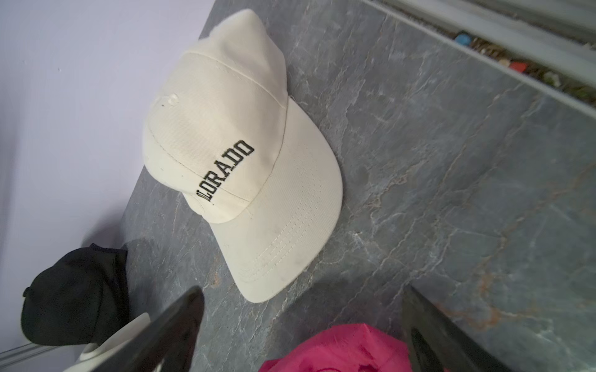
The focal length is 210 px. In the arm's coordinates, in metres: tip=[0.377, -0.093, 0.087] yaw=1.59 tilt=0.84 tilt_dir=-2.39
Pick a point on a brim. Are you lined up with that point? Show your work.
Brim: pixel (272, 241)
Where the gripper would land if it went straight down: (361, 264)
Offset right in the picture ~ -0.082 m
Offset up in the picture ~ 0.010 m
Picture right, in the arm's axes = (cos(yaw), sin(yaw)) = (cos(1.59), sin(1.59)) = (-0.019, 1.000)
Picture up, in the arm's axes = (-sin(yaw), cos(yaw)) = (-1.000, -0.019)
Move = offset right * picture right + offset up * picture up = -0.082 * (-0.019, 1.000) + 0.010 * (-1.000, -0.019) = (-0.008, -0.082) m
Target = tip + move = (0.377, -0.093) + (-0.008, -0.082) = (0.369, -0.175) m
Length of the move = sqrt((-0.008)**2 + (-0.082)**2) = 0.082 m
Lined up (within 0.02 m)? 0.082 >= 0.02, so no
